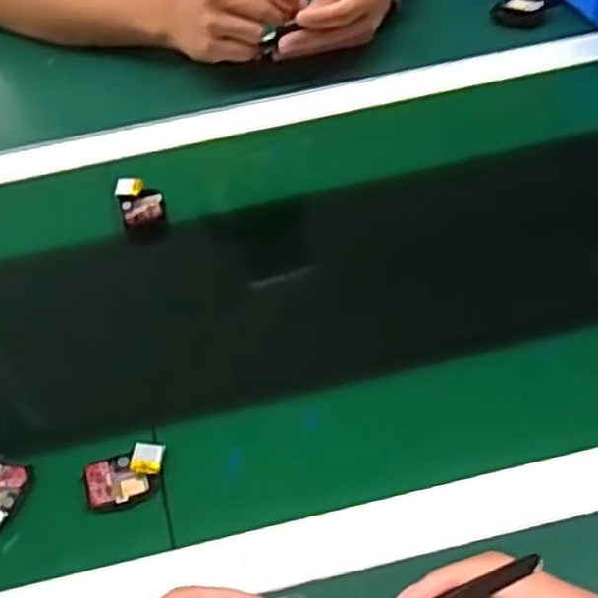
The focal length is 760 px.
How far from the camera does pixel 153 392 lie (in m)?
1.093

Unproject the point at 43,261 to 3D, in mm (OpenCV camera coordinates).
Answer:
(-326, -44, 968)

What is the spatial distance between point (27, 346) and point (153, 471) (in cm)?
55.9

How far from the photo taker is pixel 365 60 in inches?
32.66

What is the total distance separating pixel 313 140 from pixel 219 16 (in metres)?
0.152

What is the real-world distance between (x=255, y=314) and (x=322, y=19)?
510 mm

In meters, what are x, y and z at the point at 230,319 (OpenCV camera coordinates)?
(-0.105, 0.036, 1.146)

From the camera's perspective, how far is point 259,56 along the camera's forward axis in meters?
0.793

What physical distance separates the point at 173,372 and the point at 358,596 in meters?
0.726

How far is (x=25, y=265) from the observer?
0.953m

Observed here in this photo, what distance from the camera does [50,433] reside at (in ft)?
3.244

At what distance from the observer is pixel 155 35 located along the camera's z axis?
0.786m

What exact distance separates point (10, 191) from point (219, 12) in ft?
0.831

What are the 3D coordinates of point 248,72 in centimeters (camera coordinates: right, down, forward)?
(-5.5, -22.9, 83.5)

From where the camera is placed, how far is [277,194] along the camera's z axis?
2.727ft

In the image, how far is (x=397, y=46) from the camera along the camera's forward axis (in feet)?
2.712

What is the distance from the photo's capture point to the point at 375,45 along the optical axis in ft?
2.736

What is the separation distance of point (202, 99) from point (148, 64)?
2.68 inches
